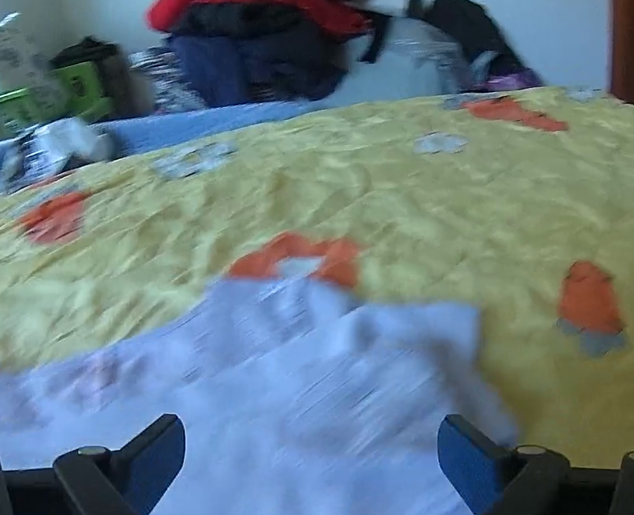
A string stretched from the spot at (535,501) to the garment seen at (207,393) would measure 22cm.
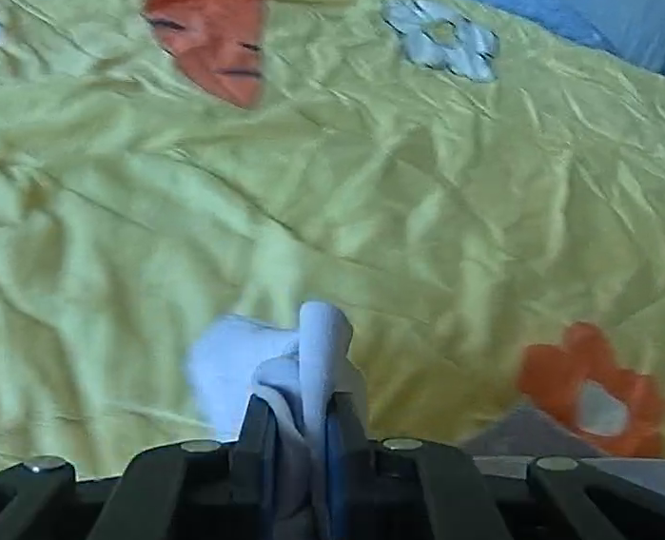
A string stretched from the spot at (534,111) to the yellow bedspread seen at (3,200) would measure 37cm.
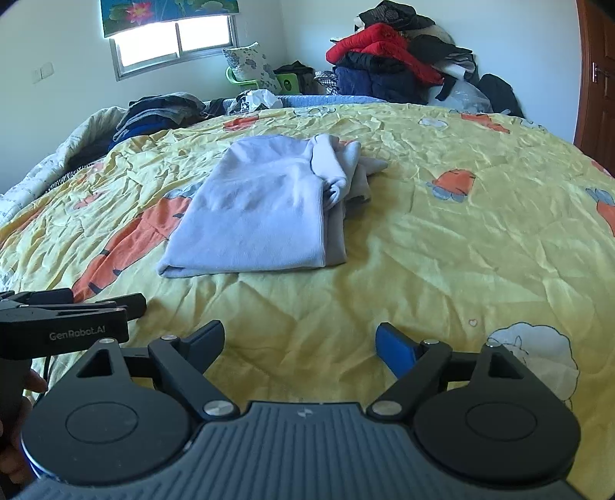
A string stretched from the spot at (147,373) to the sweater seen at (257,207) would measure 18cm.
